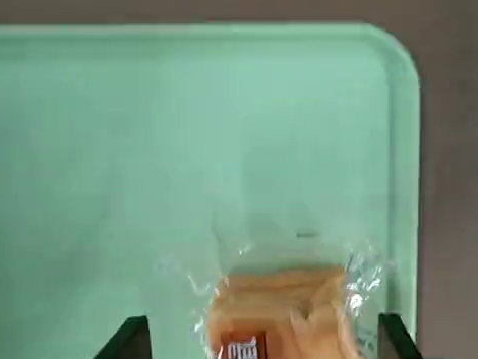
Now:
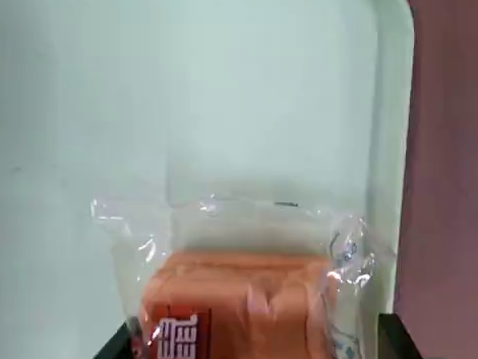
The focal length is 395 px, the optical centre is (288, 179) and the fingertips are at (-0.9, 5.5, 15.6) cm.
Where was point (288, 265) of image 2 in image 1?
[314, 281]
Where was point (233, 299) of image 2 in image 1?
[279, 321]
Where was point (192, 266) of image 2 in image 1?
[239, 291]
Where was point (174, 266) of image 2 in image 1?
[227, 295]
